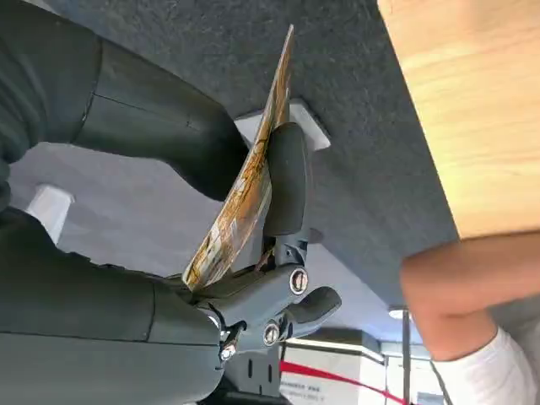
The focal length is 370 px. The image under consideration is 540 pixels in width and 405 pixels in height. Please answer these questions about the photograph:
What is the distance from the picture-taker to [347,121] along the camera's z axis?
140.0cm

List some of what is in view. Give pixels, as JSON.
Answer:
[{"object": "yellow-brown printed card", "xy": [245, 190]}]

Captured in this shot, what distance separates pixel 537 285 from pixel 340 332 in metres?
4.621

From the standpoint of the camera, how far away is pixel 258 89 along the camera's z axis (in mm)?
1332

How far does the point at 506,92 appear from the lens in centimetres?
26.2

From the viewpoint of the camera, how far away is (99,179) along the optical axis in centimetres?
230.2

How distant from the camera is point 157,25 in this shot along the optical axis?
1.166 m

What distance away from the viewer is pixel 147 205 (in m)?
2.512

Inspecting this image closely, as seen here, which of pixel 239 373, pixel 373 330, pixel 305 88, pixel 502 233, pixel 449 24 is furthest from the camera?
pixel 373 330

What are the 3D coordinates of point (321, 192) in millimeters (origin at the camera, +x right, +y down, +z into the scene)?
(267, -50, 1898)

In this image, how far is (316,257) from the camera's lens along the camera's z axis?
2730 mm

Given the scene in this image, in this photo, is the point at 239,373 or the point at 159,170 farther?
the point at 159,170

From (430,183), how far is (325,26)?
92.0 centimetres

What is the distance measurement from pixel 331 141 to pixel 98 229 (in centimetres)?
247.0

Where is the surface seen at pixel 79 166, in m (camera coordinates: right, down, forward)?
(-1.163, -0.219, 2.195)

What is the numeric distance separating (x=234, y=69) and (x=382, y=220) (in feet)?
4.000

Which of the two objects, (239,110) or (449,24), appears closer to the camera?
(449,24)

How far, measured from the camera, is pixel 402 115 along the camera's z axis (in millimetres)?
1321
